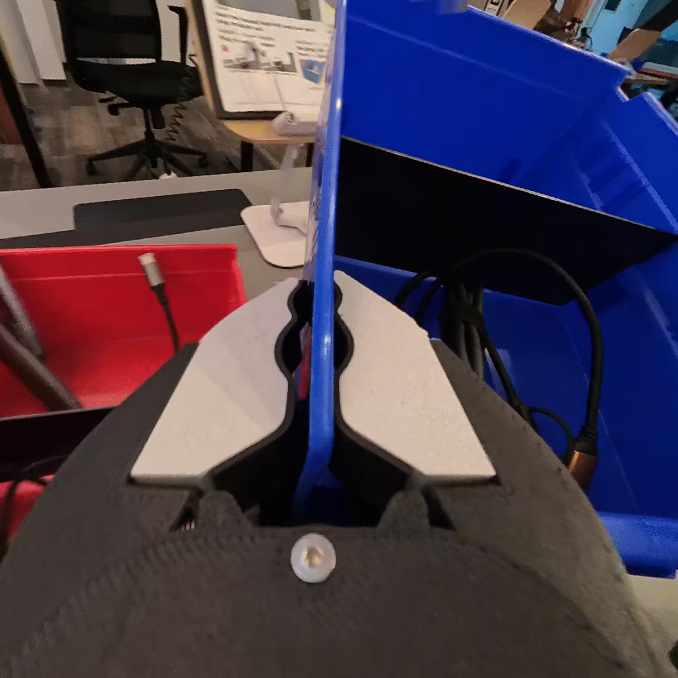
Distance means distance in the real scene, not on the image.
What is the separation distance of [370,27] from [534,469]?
0.889ft

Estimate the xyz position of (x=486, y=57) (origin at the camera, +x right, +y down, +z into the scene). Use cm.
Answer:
(10.1, -19.3, 23.6)

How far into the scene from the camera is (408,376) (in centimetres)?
8.5

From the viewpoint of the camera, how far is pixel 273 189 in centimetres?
62.1

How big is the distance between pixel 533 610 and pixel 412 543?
0.015 metres

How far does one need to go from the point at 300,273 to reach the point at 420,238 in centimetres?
28.4

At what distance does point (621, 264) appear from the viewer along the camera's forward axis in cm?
22.0

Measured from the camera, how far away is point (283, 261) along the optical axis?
47.4 centimetres

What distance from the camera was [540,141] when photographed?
28.2 centimetres

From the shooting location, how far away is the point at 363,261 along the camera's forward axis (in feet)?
0.721

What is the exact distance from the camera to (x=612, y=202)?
237 mm

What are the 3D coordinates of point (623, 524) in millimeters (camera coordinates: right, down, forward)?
(92, 59, 131)

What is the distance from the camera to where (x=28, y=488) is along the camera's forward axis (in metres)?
0.249

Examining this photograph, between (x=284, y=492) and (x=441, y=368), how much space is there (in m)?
0.048

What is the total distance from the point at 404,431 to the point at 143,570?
0.047m

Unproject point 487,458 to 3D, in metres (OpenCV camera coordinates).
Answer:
(0.027, 0.021, 0.070)

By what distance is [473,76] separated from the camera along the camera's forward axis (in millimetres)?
245

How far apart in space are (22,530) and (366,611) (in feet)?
0.173
